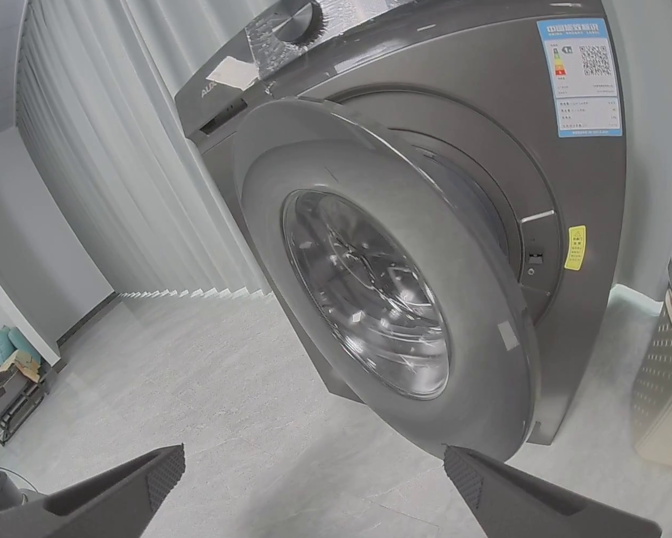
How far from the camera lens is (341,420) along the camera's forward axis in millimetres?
709

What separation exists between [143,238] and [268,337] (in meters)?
1.478

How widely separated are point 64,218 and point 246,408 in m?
3.652

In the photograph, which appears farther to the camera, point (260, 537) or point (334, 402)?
point (334, 402)

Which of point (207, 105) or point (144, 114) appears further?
point (144, 114)

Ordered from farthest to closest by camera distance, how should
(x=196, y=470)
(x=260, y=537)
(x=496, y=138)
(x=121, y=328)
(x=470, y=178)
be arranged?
(x=121, y=328) > (x=196, y=470) > (x=260, y=537) > (x=470, y=178) > (x=496, y=138)

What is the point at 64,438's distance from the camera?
93.9 cm

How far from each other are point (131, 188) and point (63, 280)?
2239mm

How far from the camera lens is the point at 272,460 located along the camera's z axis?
647 mm

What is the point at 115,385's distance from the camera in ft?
4.141

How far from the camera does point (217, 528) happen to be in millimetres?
487

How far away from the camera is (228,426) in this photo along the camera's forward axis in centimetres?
80.1

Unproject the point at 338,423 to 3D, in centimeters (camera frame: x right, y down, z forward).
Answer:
(1.5, 42.7, 70.1)

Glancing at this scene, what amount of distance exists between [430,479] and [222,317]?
4.490ft

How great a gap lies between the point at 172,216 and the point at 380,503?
5.722 ft

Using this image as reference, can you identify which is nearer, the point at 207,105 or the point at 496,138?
the point at 496,138

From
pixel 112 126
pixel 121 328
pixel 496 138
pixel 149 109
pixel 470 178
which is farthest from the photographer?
pixel 121 328

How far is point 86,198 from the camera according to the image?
6.435ft

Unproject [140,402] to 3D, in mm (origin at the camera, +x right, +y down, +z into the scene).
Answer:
(-946, 629, 1050)

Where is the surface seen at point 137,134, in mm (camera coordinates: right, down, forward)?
(-1053, -777, 1244)

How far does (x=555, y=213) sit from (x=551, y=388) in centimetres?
29.9

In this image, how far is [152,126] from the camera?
117.0 cm

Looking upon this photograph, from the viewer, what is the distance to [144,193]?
60.23 inches
